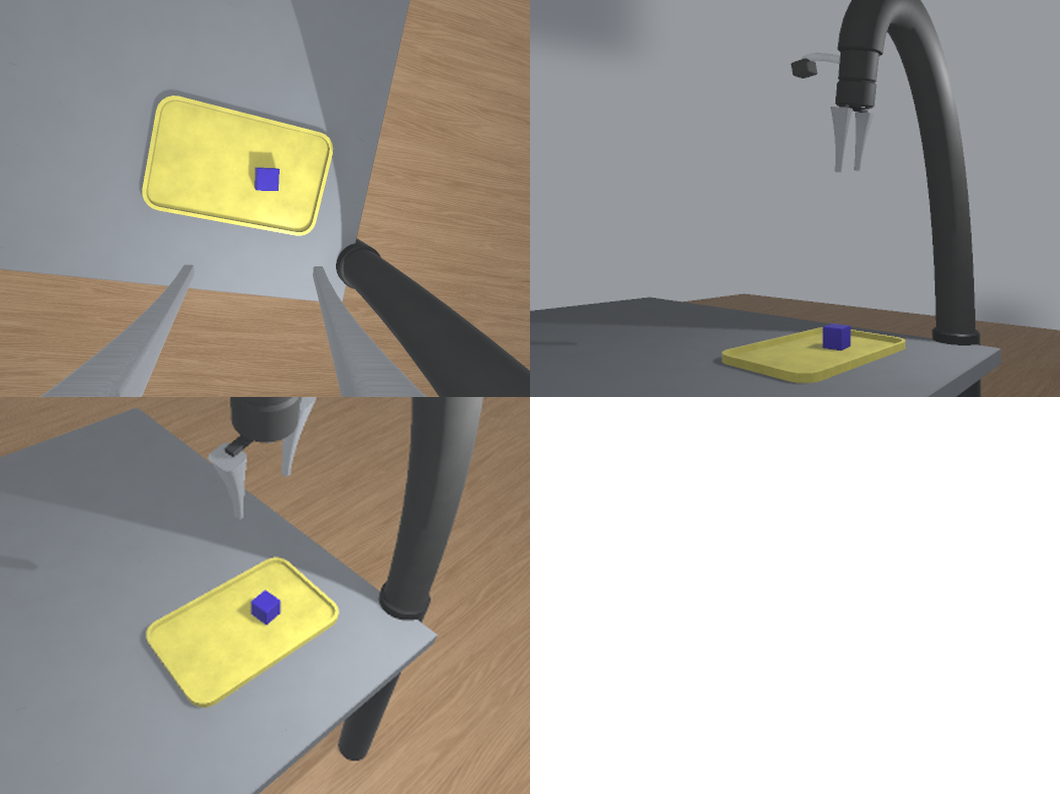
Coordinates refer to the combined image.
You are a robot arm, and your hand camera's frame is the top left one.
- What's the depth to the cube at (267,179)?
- 45.1 cm
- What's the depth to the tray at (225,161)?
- 47.6 cm
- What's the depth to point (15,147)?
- 43.4 cm
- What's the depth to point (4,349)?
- 114.2 cm
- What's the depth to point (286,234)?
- 51.3 cm
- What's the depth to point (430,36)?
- 118.0 cm
